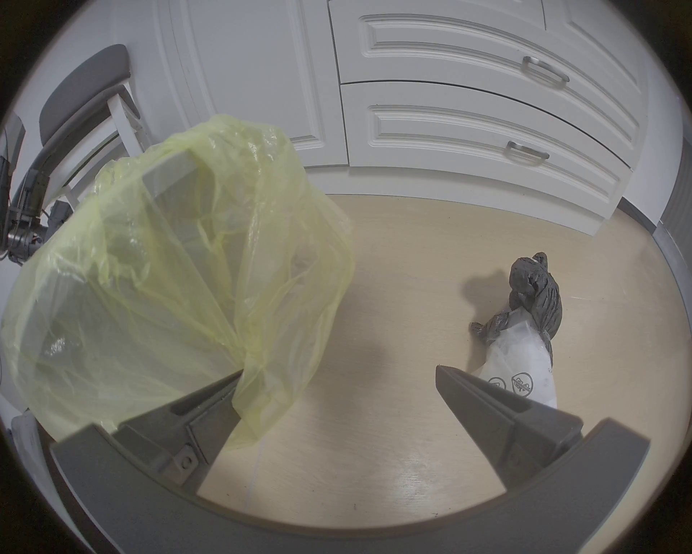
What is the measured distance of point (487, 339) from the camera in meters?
0.190

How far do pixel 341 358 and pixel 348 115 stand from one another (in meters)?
0.442

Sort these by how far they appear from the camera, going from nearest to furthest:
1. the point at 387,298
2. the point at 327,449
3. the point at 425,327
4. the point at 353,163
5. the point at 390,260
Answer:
the point at 327,449
the point at 425,327
the point at 387,298
the point at 390,260
the point at 353,163

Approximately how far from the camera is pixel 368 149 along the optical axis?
36.4 cm

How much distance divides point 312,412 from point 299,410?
1.7 centimetres

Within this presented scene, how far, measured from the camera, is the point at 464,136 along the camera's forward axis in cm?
28.1

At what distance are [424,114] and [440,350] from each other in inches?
16.23

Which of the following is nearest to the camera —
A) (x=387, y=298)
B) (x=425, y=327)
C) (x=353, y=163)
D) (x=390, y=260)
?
(x=425, y=327)

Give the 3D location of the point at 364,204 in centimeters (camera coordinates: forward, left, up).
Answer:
(44.2, -4.6, 17.8)

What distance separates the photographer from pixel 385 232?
1.206 feet

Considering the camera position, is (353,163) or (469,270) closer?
(469,270)

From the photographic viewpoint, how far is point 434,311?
25.1cm

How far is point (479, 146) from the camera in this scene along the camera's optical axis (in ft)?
0.944

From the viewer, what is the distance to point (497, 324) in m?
0.184

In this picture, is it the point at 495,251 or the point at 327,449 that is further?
the point at 495,251

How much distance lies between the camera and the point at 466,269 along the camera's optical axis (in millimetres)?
289

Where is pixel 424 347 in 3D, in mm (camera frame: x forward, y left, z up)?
(222, -101, -91)

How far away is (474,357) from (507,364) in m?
0.062

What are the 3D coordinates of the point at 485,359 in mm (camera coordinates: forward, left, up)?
(178, -164, -97)

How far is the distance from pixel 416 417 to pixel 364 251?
0.269m

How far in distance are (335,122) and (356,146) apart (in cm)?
7.0

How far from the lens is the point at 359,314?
264 mm

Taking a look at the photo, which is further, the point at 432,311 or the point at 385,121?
the point at 385,121
